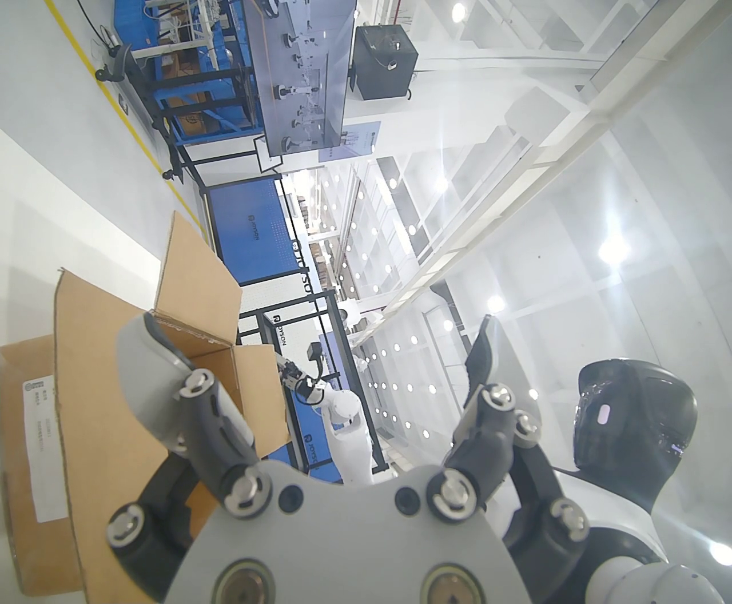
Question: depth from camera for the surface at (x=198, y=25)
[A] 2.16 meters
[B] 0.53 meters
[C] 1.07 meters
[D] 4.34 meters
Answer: [A]

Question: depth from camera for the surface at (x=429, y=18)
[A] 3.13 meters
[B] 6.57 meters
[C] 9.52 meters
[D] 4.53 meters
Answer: [A]

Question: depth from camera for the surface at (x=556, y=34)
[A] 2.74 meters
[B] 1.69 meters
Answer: [A]

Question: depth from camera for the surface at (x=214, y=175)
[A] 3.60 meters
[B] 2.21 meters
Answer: [A]

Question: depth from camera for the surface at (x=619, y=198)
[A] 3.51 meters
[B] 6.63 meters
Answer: [A]

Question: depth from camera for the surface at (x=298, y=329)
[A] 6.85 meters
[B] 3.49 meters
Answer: [B]

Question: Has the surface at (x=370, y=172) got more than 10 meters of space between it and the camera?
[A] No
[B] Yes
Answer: [A]

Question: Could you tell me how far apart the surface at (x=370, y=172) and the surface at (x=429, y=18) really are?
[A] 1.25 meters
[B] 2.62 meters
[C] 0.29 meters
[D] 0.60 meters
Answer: [B]

